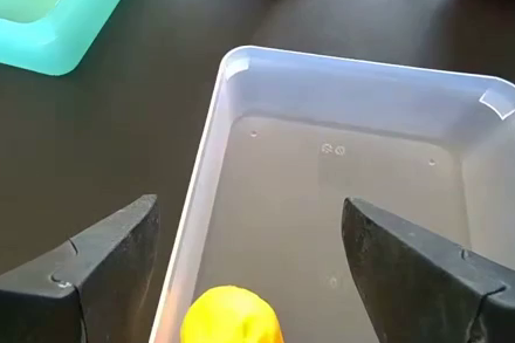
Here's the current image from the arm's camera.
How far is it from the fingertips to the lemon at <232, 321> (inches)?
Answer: 3.9
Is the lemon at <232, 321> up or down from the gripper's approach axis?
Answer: down
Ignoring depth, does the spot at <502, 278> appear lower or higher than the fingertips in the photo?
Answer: lower
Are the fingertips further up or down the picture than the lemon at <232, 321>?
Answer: up
